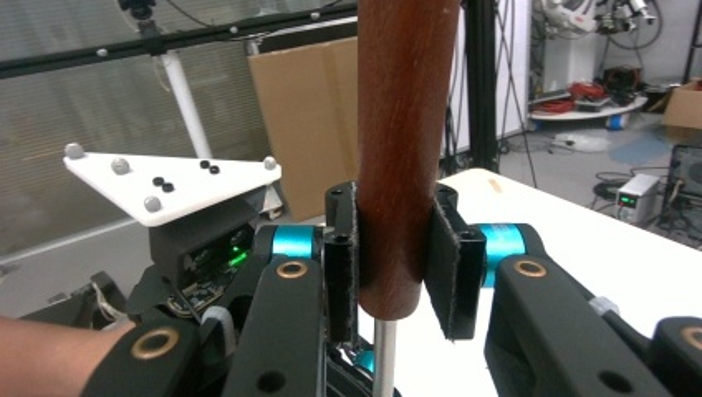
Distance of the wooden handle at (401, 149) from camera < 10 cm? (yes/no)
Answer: yes
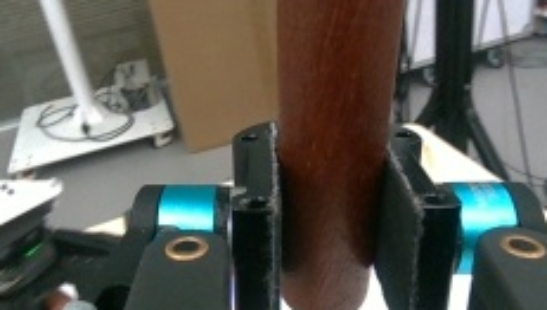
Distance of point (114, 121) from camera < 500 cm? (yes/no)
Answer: yes
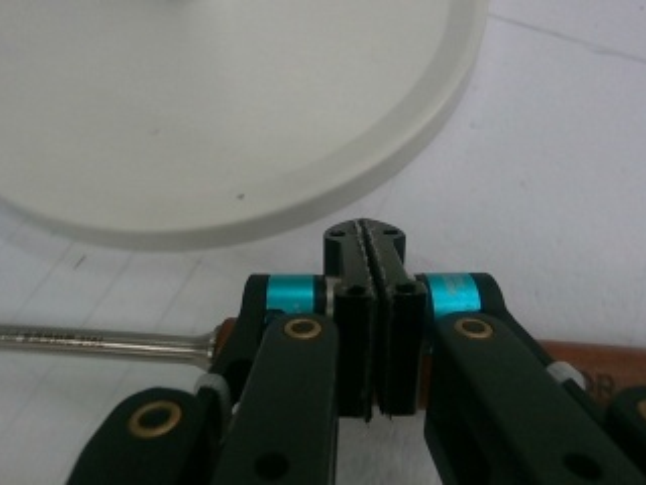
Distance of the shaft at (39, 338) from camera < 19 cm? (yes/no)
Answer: yes
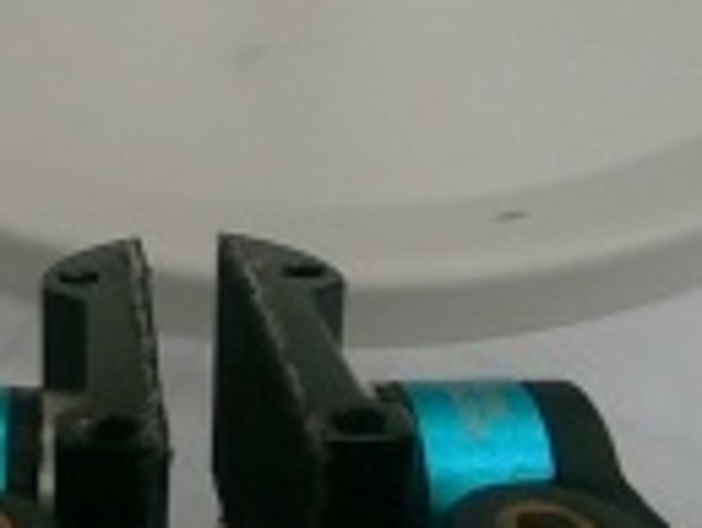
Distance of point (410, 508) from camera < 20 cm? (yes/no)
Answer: yes
